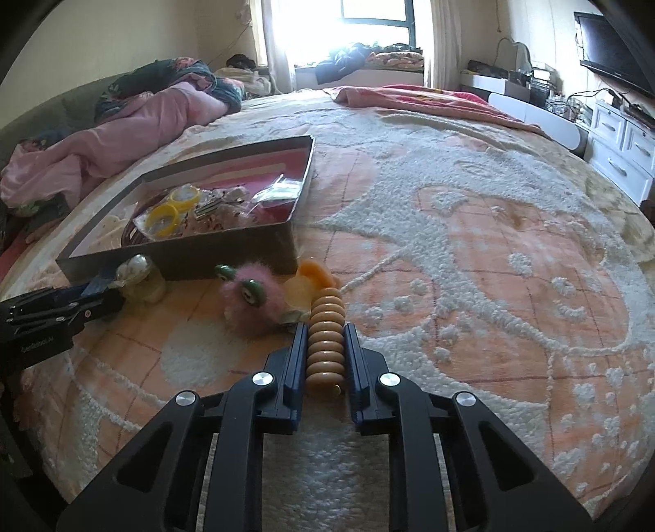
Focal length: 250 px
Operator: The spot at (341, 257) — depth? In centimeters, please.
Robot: 17.8cm.
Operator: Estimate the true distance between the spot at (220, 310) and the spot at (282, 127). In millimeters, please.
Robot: 514mm.
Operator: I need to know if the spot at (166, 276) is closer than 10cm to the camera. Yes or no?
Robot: No.
